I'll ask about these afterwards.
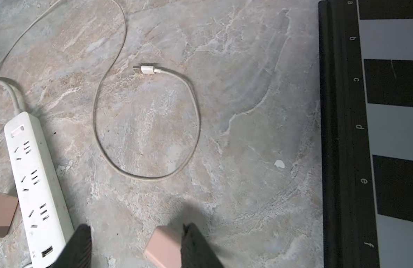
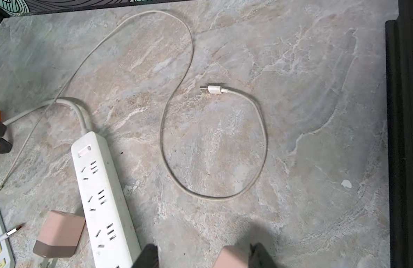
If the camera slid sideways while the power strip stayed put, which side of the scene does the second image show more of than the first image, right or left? left
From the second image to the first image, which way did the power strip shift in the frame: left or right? left
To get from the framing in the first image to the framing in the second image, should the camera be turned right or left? left
